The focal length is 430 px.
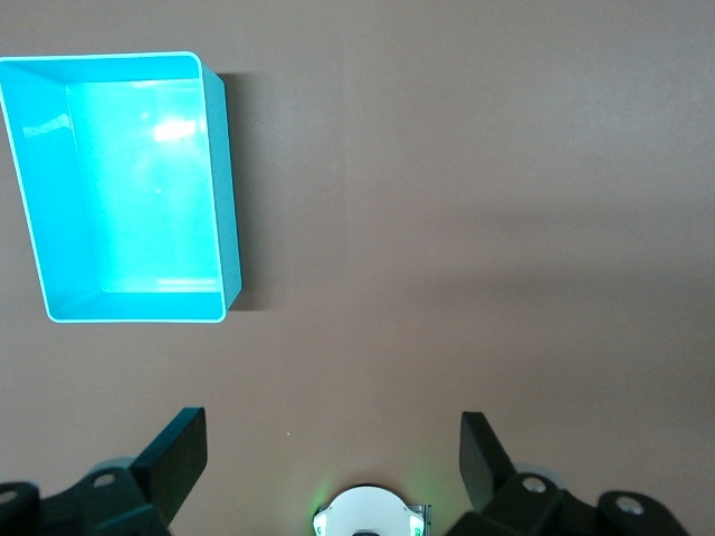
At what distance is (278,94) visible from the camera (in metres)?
0.58

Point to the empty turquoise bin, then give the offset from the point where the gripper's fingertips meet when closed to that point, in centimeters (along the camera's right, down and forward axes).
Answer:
[223, 223], offset (-17.1, -12.7, 40.9)

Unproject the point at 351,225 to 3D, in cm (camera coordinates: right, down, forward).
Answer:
(-1.4, -6.8, 61.8)

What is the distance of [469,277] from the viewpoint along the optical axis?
2.069 feet

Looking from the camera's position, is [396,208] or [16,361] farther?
[16,361]

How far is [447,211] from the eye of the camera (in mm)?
608

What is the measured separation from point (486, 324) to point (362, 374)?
8.06 inches

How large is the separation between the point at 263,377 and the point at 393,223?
12.51 inches

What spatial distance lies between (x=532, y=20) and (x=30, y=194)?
26.64 inches

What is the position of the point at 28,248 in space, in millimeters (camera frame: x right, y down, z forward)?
(-499, -37, 644)

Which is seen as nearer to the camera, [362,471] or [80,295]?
[80,295]

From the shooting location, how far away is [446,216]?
61.0 centimetres

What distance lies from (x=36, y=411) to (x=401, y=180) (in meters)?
0.71

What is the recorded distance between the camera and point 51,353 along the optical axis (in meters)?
0.69

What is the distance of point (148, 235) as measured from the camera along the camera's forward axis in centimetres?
63.4

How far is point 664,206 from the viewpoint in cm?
59.5

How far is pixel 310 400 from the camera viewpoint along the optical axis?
27.21 inches

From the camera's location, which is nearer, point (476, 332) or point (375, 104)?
point (375, 104)
